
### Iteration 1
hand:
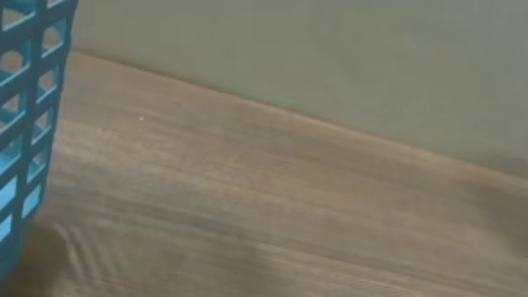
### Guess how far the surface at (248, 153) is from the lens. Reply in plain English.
It's roughly 52.5 centimeters from the lens.


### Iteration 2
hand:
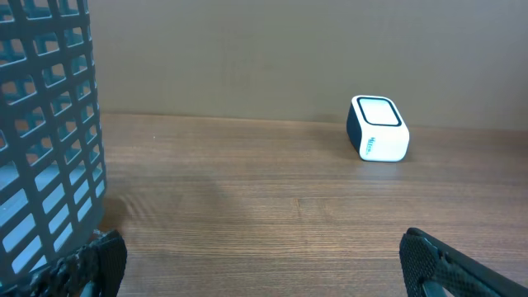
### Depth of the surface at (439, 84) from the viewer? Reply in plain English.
Maybe 60.8 centimeters.

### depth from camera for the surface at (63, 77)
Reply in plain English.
About 23.2 centimeters from the camera.

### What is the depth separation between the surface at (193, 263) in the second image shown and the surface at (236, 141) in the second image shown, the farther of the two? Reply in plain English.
24.4 centimeters farther.

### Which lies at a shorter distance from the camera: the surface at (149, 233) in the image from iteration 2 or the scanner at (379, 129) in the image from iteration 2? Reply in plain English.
Pretty sure it's the surface at (149, 233) in the image from iteration 2.

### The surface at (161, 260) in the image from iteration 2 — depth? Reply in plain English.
Roughly 28.5 centimeters from the viewpoint.

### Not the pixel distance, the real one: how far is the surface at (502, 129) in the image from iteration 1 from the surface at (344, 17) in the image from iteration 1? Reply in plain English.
Around 20.2 centimeters, point to point.

